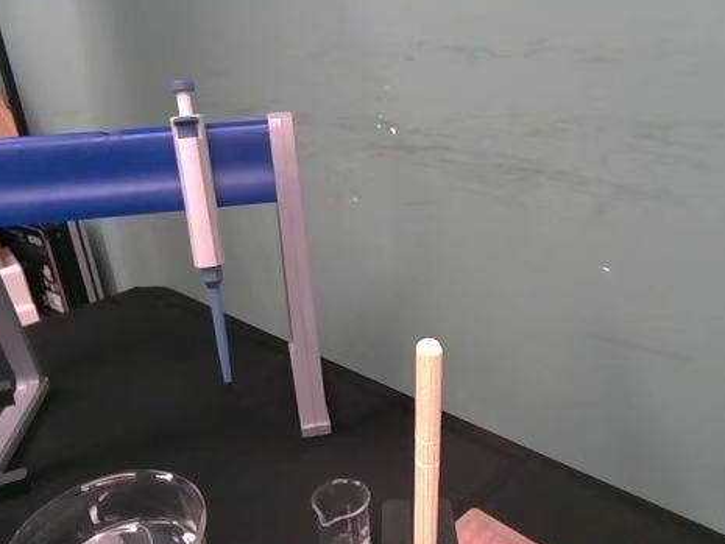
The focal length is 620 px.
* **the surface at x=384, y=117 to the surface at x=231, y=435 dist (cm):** 50.3
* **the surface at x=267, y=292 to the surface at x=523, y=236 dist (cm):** 59.4
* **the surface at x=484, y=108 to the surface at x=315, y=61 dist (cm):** 30.2
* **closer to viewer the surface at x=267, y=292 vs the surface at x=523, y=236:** surface at x=523, y=236
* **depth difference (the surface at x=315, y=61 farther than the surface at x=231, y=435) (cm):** 36.8
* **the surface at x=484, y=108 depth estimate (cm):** 75.5
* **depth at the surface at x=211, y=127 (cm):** 50.9
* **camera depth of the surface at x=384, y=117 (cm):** 87.0
